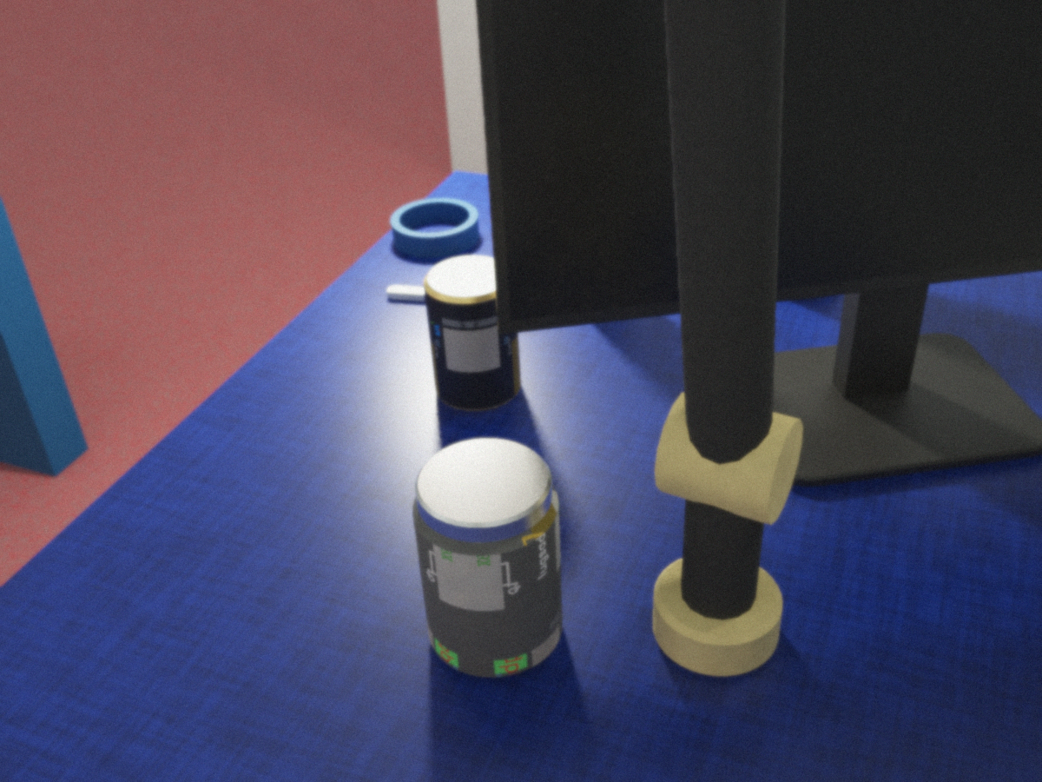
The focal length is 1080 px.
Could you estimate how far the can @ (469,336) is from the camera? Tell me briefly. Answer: Around 85.0 centimetres.
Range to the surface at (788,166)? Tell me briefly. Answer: Roughly 73.5 centimetres from the viewpoint.
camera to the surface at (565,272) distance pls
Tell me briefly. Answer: Depth: 75.5 centimetres.
